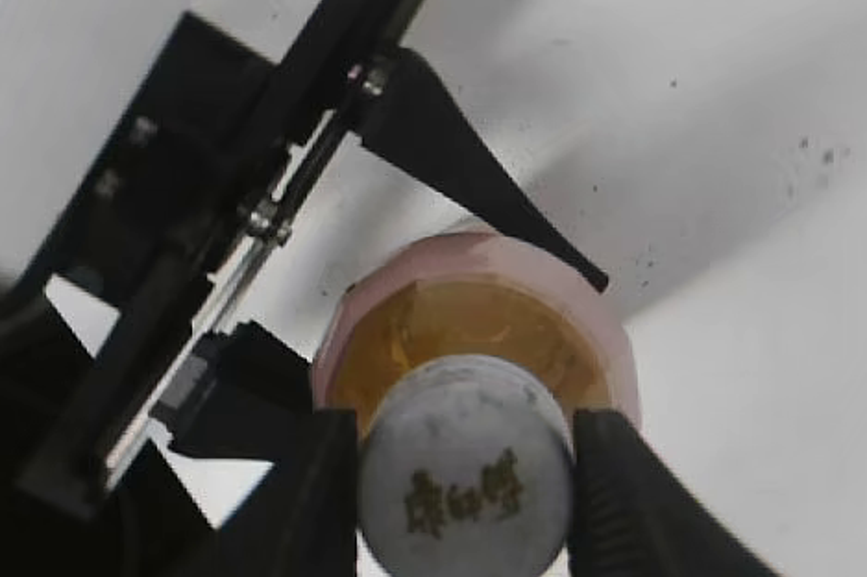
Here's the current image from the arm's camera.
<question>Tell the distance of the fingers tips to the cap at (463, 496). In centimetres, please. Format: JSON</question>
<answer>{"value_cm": 1.2}</answer>
